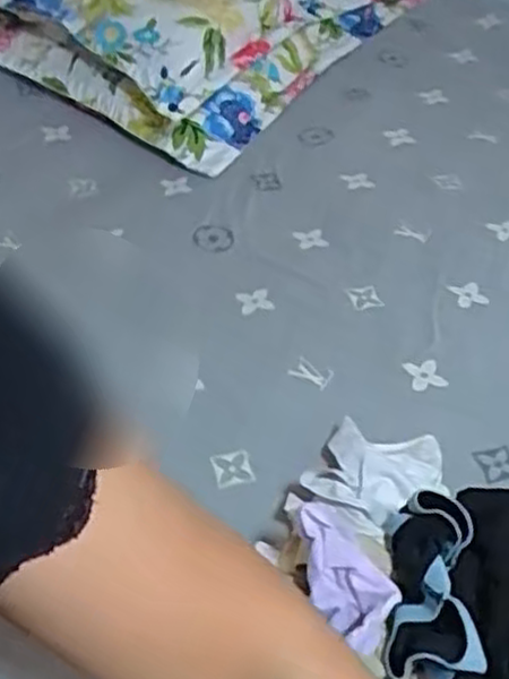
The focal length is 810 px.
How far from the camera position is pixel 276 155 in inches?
47.68

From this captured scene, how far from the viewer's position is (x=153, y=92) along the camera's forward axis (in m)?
1.137

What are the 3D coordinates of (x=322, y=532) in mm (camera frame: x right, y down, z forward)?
(50, 139, 597)

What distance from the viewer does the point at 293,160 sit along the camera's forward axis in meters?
1.202

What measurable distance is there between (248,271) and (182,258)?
3.93 inches

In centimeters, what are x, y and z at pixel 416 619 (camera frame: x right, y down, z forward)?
(11.7, 20.1, 59.3)

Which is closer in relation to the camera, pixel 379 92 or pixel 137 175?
pixel 137 175

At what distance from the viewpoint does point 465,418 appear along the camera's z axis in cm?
82.6

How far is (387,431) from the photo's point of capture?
0.808 metres

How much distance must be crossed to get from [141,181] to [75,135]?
0.151 meters

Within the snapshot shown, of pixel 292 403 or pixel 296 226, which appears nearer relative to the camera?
pixel 292 403

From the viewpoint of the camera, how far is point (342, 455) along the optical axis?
75.7cm

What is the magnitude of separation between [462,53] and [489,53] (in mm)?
50

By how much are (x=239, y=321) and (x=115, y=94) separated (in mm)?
489

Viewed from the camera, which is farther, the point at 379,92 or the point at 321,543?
the point at 379,92

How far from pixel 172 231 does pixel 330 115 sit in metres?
0.383

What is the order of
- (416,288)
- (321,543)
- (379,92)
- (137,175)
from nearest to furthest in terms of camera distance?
1. (321,543)
2. (416,288)
3. (137,175)
4. (379,92)

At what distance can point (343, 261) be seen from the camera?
1015mm

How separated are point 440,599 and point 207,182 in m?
0.719

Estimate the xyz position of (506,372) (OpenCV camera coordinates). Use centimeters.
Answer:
(27.5, 3.6, 87.2)

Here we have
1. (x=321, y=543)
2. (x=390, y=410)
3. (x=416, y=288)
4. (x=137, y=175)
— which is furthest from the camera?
(x=137, y=175)

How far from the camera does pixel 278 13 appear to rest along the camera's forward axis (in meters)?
1.366

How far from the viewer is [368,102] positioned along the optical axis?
1.318m
